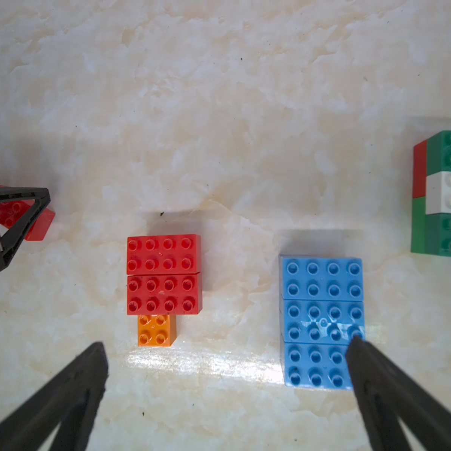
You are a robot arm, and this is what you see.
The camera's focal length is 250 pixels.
Prompt: Relative to my fingertips, how far to the side is the small orange brick (mm)? A rough figure will do. Count left as positive.
Response: 71

Prompt: Along the line the hand is pointing, how far ahead of the fingertips does the small orange brick lie (mm)? A rough figure will do.
Response: 105

